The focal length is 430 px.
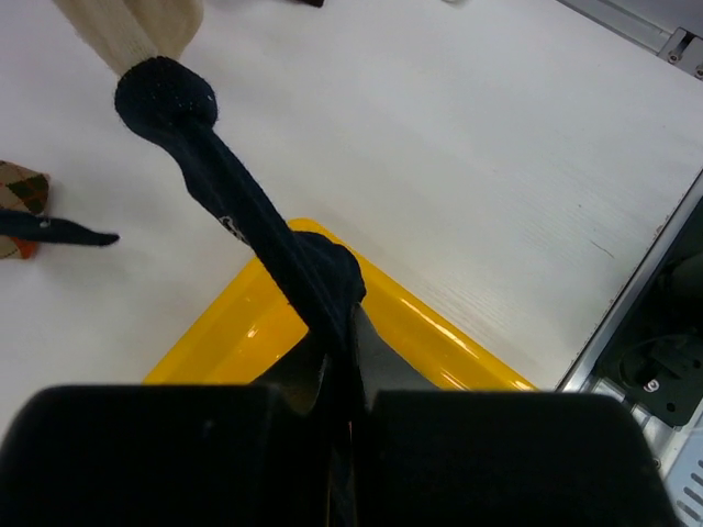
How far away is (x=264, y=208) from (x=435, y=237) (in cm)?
28.2

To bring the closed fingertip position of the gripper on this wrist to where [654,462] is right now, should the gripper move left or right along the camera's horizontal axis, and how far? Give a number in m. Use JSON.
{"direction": "right", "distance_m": 0.025}

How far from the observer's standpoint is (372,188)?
0.378m

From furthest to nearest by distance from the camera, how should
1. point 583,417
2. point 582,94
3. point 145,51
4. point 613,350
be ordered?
point 582,94 → point 613,350 → point 145,51 → point 583,417

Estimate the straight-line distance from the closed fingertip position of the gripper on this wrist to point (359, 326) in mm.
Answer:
28

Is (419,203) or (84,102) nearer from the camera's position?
(419,203)

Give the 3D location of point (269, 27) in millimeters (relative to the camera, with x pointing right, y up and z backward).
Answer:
(-84, 243, -436)

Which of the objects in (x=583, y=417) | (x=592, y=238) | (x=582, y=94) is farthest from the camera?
(x=582, y=94)

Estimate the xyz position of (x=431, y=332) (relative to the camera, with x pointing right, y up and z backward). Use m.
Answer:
(0.053, -0.044, -0.289)

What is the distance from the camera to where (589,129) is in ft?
1.284

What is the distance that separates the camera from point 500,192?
374 mm

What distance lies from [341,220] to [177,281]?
146 mm

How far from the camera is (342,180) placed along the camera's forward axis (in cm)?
38.1

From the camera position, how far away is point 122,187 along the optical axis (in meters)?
0.385

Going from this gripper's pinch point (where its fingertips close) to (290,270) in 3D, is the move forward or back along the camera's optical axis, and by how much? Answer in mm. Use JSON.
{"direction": "back", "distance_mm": 52}

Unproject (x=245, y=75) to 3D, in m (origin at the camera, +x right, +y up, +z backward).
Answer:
(-0.105, 0.186, -0.419)

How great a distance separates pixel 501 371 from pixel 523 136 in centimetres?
22.8

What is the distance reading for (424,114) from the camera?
1.312ft

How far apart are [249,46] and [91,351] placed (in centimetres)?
32.0

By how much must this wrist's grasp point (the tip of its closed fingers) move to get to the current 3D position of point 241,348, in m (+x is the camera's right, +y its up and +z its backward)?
(-0.083, -0.046, -0.185)

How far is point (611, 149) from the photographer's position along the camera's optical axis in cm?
38.4

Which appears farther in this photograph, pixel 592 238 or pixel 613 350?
pixel 592 238

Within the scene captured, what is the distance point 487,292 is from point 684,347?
0.490 feet

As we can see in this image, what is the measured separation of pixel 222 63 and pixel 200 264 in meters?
0.209

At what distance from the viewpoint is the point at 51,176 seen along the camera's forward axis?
390mm

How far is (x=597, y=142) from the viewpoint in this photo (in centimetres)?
38.7
